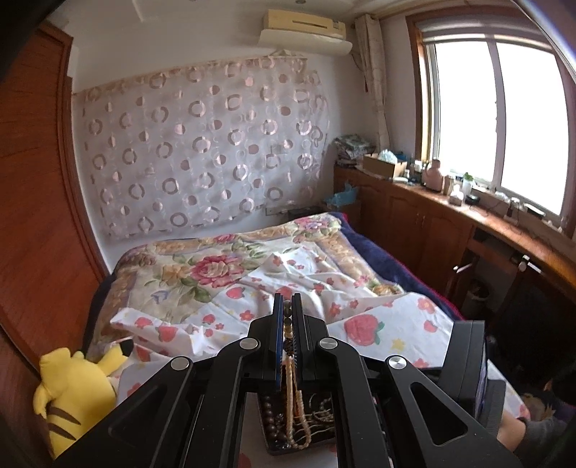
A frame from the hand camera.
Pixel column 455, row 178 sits 124.3 centimetres from the camera.
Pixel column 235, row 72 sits 143.0 centimetres from the camera.
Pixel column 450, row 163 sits 144.0 centimetres from the camera.
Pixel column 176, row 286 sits 91.7 centimetres from the camera.
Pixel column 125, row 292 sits 80.8 centimetres from the camera.
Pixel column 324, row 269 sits 100.6 centimetres from the camera.
